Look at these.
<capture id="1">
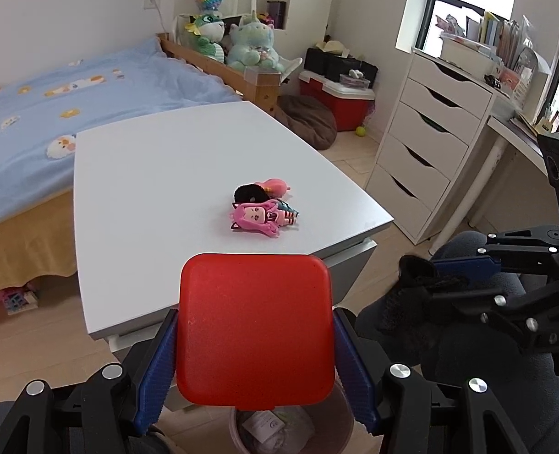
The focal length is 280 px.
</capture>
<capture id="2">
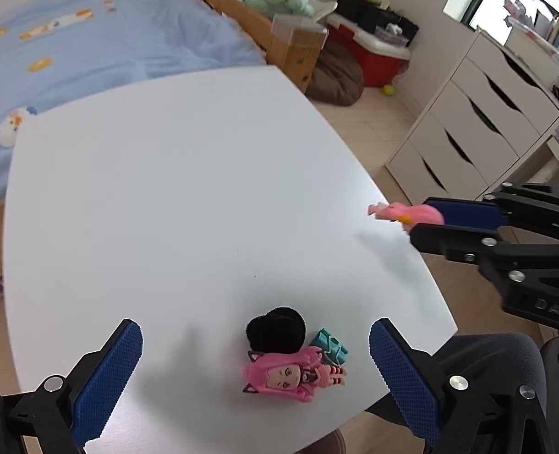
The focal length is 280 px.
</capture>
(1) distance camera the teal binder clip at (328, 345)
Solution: roughly 16.9 centimetres
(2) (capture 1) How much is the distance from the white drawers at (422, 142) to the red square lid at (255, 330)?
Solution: roughly 104.1 centimetres
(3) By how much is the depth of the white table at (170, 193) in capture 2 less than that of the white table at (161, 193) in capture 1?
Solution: 8.8 centimetres
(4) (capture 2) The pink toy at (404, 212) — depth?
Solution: roughly 15.3 centimetres
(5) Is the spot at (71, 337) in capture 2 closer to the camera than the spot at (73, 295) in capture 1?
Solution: yes
